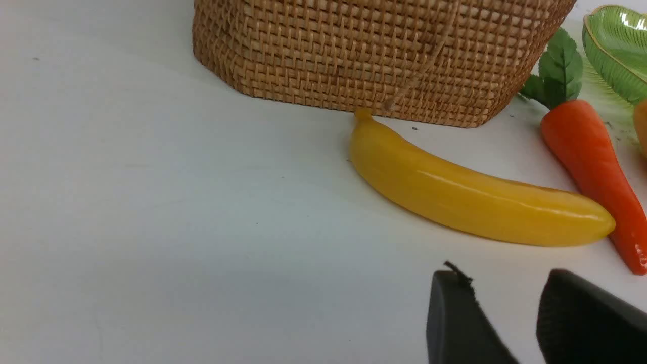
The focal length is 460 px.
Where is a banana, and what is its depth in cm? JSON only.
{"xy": [475, 197], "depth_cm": 26.3}
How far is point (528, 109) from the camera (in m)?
0.446
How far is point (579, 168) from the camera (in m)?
0.338
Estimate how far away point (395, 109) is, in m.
0.344
